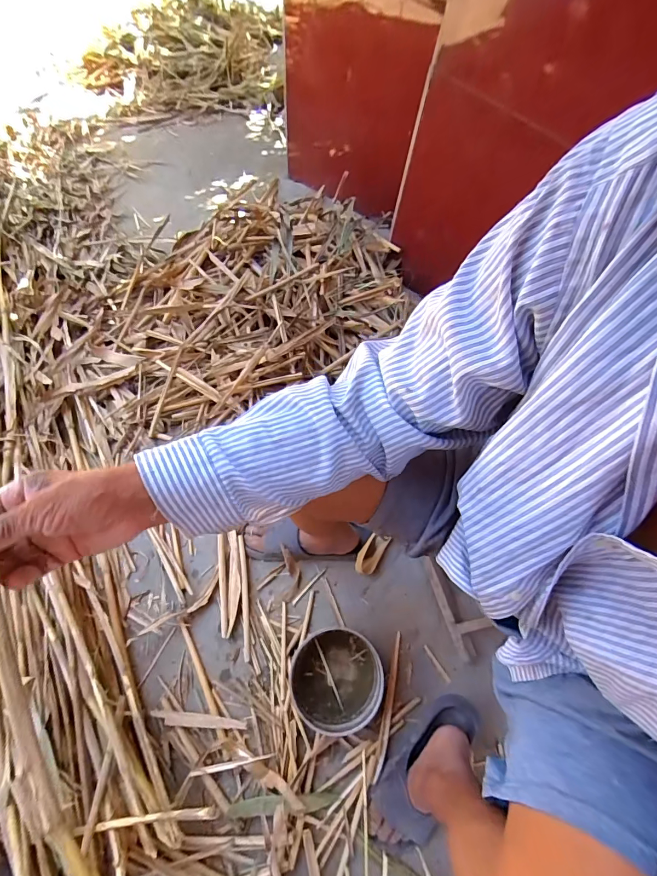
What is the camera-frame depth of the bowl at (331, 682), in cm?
70.5
